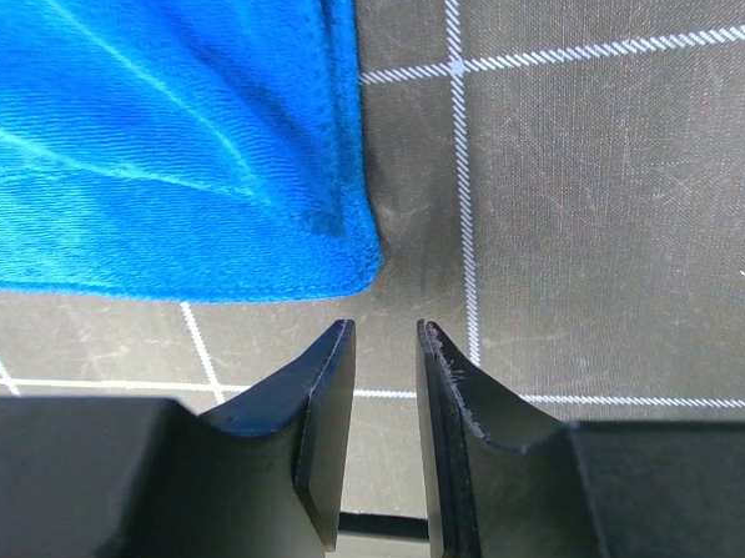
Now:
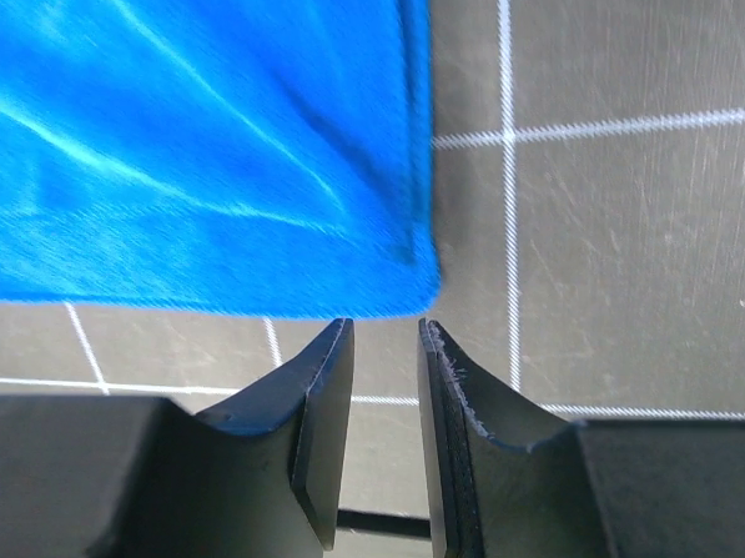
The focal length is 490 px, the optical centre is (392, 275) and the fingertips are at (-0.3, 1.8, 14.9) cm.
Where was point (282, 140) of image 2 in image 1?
[163, 79]
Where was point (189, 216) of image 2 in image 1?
[71, 181]
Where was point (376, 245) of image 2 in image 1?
[288, 212]
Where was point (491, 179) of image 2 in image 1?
[436, 124]
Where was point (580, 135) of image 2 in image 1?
[547, 60]
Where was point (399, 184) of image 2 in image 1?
[321, 133]
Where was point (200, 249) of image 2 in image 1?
[91, 221]
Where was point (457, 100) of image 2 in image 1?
[389, 19]
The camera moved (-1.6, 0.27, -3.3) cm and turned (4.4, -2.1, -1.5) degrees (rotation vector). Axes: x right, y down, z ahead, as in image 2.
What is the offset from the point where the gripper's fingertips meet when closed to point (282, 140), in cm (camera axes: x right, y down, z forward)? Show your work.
Match in image 1: (163, 79)
Lens distortion: small
Corrected for the turn = (163, 79) rotated by (-4.4, 2.1, 1.5) degrees = (195, 119)
Disparity in x = 195 − 282 = -87 px
Pixels from centre = 195 − 392 = -197 px
Depth = (focal length × move right − pixels from centre × move ahead) / disparity = (490 × (-1.6) − (-197) × (-3.3)) / (-87) = (-784 − 650.1) / (-87) = -1434.1 / (-87) = 16.5 cm
Right of the camera = (x − centre x) × depth / focal length = (282 − 392) × 16.5 / 490 = -3.7 cm
Down from the camera = (y − centre y) × depth / focal length = (140 − 275) × 16.5 / 490 = -4.5 cm
From the fingertips = (right, down, depth) − fingertips = (-3.7, -4.5, 16.5) − (-0.3, 1.8, 14.9) = (-3.4, -6.3, 1.6) cm
Between the fingers? no
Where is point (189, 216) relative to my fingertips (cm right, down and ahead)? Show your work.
Match in image 1: (71, 181)
Lens distortion: small
Corrected for the turn = (71, 181) rotated by (-4.4, 2.1, 1.5) degrees = (102, 213)
Disparity in x = 102 − 189 = -87 px
Pixels from centre = 102 − 392 = -290 px
Depth = (focal length × move right − pixels from centre × move ahead) / disparity = (490 × (-1.6) − (-290) × (-3.3)) / (-87) = (-784 − 957) / (-87) = -1741 / (-87) = 20.0 cm
Right of the camera = (x − centre x) × depth / focal length = (189 − 392) × 20.0 / 490 = -8.3 cm
Down from the camera = (y − centre y) × depth / focal length = (216 − 275) × 20.0 / 490 = -2.4 cm
From the fingertips = (right, down, depth) − fingertips = (-8.3, -2.4, 20.0) − (-0.3, 1.8, 14.9) = (-8.0, -4.2, 5.1) cm
Between the fingers? no
